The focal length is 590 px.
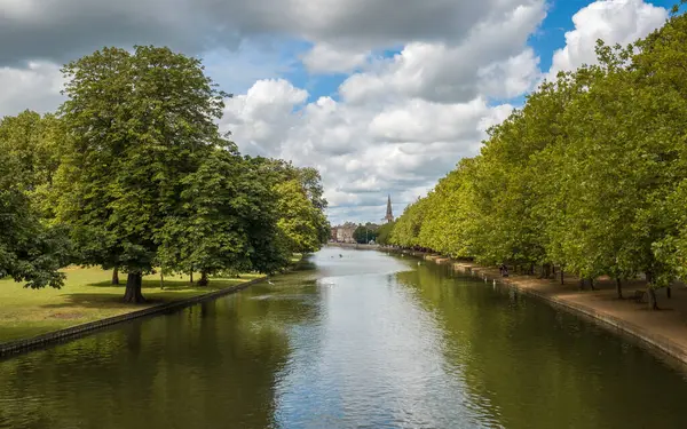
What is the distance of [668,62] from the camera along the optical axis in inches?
1399

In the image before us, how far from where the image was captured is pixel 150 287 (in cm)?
5634

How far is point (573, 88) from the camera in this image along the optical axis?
193 feet

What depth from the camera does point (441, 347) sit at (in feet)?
101

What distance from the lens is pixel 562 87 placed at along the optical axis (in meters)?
61.0

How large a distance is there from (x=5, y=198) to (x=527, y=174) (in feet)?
149

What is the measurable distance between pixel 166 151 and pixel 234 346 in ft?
56.2

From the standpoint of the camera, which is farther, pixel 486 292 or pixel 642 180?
pixel 486 292

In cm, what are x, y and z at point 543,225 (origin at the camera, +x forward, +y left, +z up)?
(5184, -1757, -101)

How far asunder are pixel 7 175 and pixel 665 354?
31294mm

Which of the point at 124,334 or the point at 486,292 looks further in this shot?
the point at 486,292

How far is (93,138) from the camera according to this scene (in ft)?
139

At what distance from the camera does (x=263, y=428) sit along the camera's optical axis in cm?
1791

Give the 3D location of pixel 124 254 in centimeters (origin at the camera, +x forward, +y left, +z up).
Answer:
(4028, 1498, -274)

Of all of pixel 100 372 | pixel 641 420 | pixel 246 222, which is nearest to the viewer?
pixel 641 420

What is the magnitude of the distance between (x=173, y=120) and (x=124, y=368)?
73.6 ft

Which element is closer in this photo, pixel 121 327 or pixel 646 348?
pixel 646 348

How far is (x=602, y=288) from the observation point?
52.5 metres

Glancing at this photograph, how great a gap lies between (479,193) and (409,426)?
59.2 metres

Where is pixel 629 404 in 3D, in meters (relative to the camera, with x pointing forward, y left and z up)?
(20.28, -9.83, -6.54)

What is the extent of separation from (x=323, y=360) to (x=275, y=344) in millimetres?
4817

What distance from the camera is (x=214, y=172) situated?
4184cm

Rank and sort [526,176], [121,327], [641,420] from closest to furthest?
1. [641,420]
2. [121,327]
3. [526,176]
